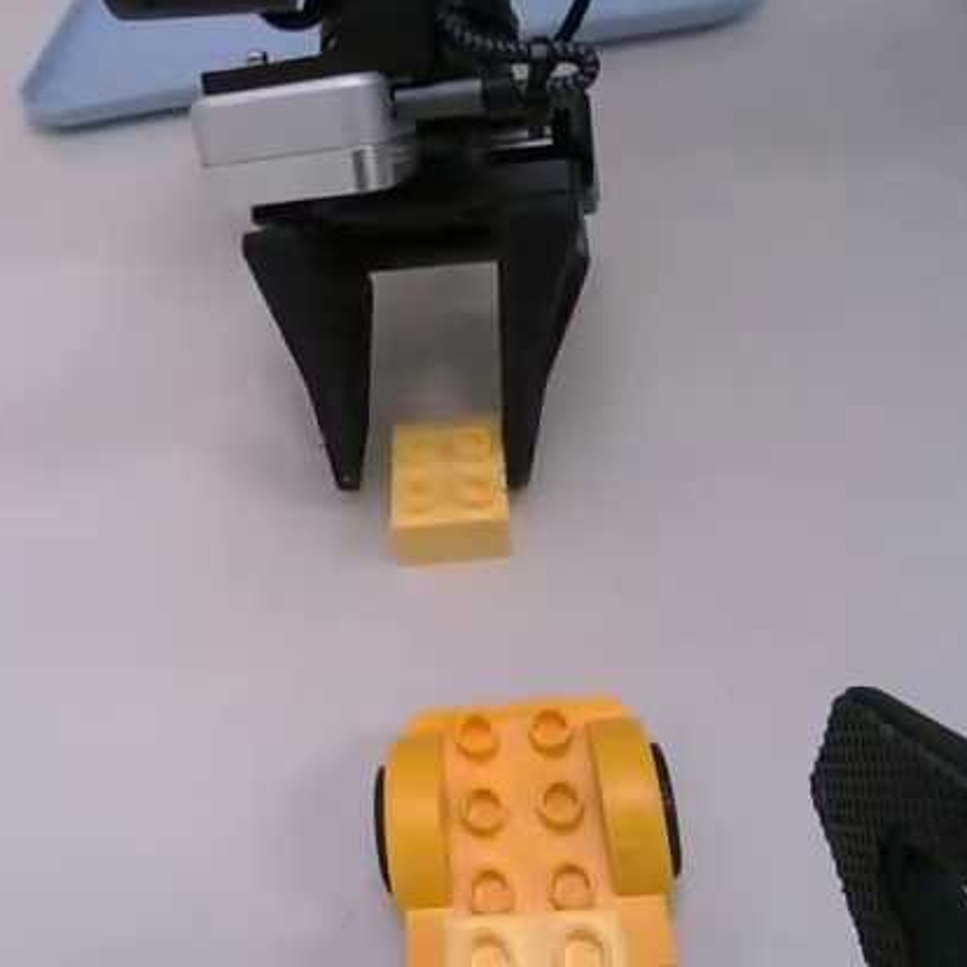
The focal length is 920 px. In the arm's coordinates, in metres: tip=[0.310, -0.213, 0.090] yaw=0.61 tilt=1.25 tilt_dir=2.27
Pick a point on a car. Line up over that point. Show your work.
Car: pixel (524, 828)
Where the gripper would land: below the picture
Error right in the picture ~ 0.003 m
Error up in the picture ~ 0.029 m
Picture right, in the arm's axes = (cos(yaw), sin(yaw)) = (cos(0.61), sin(0.61)) = (0.820, 0.573)
Picture up, in the arm's axes = (-sin(yaw), cos(yaw)) = (-0.573, 0.820)
Move = error right * picture right + error up * picture up = 0.003 * (0.820, 0.573) + 0.029 * (-0.573, 0.820) = (-0.014, 0.025) m
Target = tip + move = (0.310, -0.213) + (-0.014, 0.025) = (0.296, -0.188) m
Distance to move = sqrt((-0.014)**2 + 0.025**2) = 0.029 m
Lined up before moving (within 0.02 m)? 0.029 >= 0.02, so no
